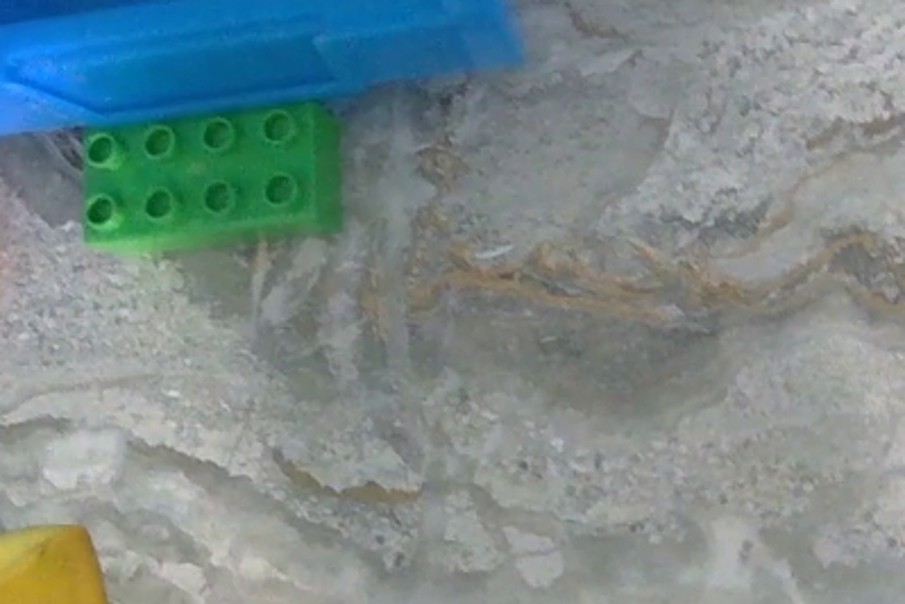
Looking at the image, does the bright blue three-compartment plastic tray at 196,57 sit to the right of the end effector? No
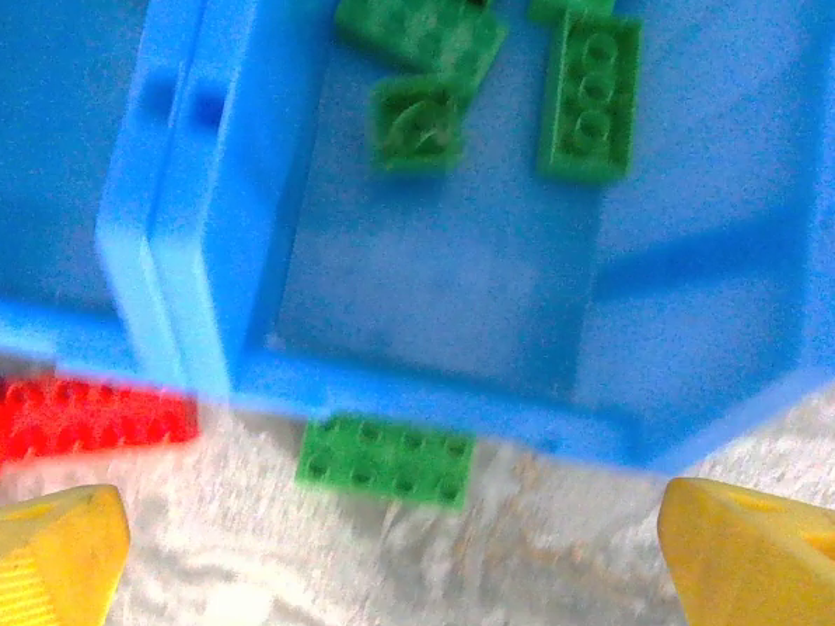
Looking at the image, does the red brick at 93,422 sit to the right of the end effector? No
